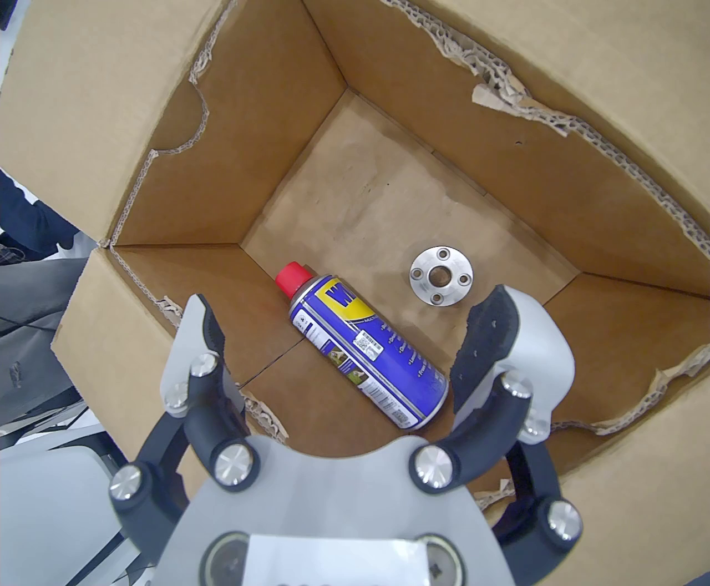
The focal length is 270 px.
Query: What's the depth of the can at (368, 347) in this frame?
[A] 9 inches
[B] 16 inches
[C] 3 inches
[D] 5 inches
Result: [A] 9 inches
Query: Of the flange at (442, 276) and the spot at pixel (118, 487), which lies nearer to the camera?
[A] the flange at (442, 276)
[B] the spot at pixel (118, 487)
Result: [B] the spot at pixel (118, 487)
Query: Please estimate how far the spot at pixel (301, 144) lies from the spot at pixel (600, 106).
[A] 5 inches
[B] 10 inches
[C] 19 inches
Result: [B] 10 inches
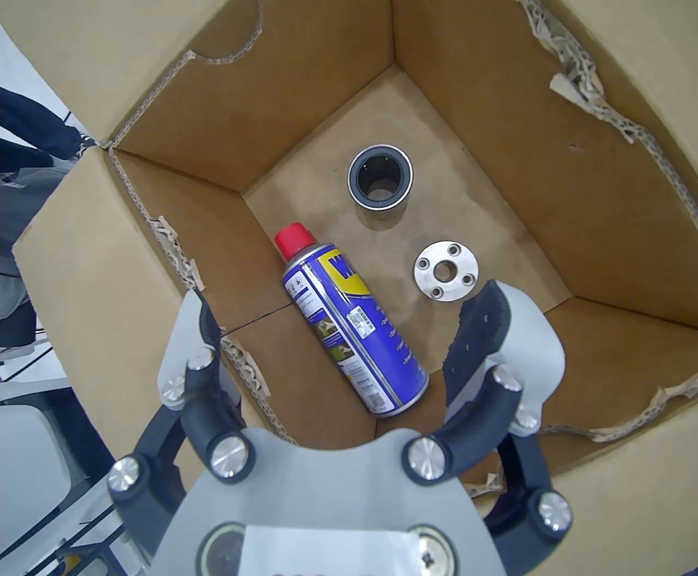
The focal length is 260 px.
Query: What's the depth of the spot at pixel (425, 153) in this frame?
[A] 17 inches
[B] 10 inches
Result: [B] 10 inches
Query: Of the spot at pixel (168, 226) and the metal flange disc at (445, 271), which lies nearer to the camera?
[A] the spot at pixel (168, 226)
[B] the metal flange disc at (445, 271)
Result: [A] the spot at pixel (168, 226)
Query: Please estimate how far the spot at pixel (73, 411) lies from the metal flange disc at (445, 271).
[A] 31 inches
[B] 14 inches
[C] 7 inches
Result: [A] 31 inches
